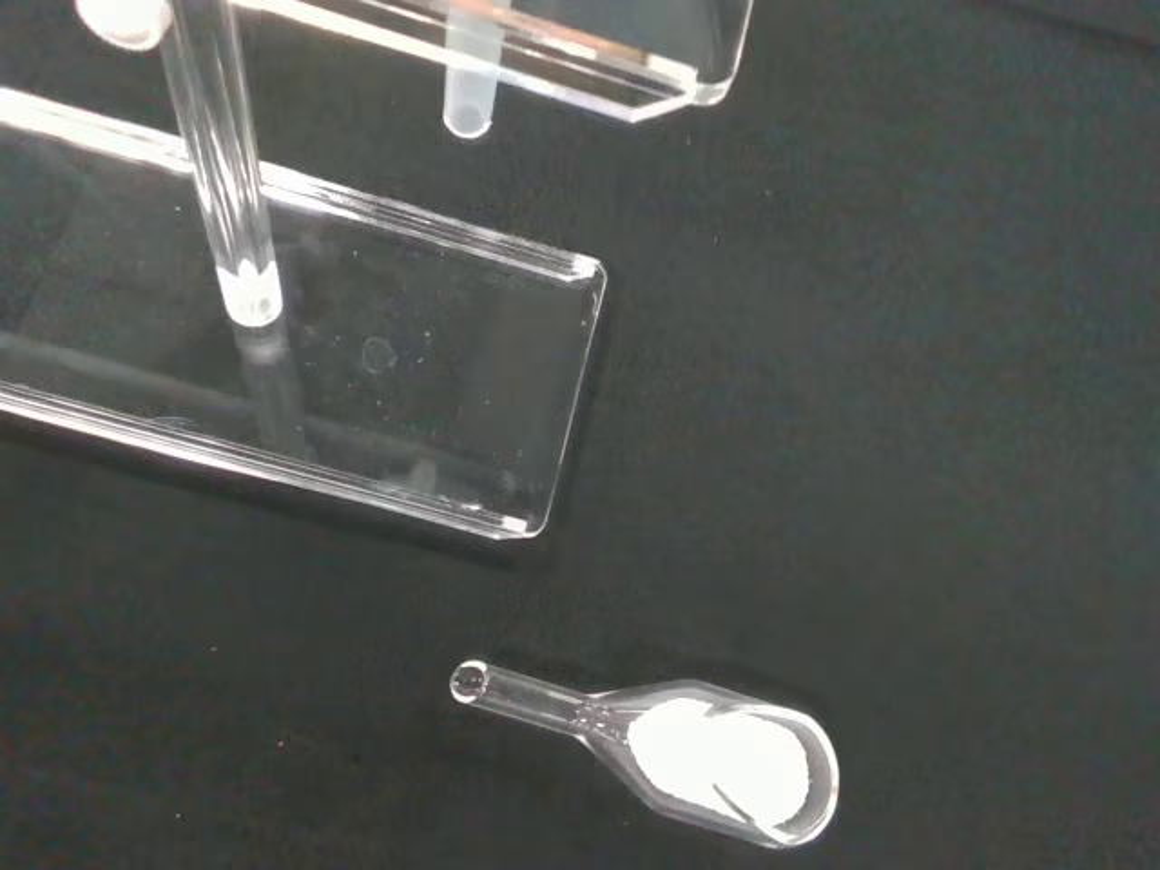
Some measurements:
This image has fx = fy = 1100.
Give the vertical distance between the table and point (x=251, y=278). 0.028 m
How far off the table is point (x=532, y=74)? 0.178 m
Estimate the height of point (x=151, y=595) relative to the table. 0.000 m
